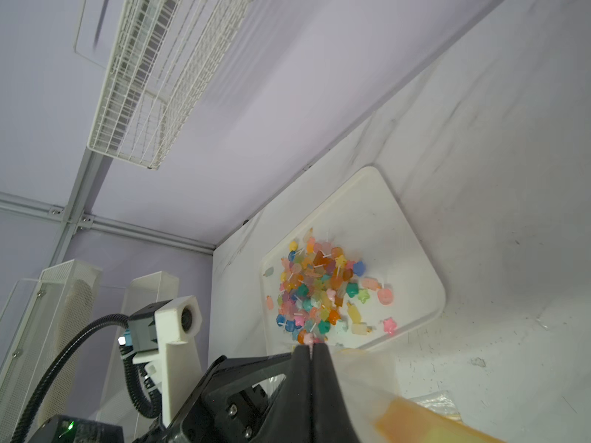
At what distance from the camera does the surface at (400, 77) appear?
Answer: 18.7in
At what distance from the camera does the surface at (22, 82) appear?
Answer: 16.3in
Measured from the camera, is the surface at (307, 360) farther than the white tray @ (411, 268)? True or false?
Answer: False
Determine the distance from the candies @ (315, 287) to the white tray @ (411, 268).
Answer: 7.1in
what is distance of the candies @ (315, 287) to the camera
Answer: 18.6in
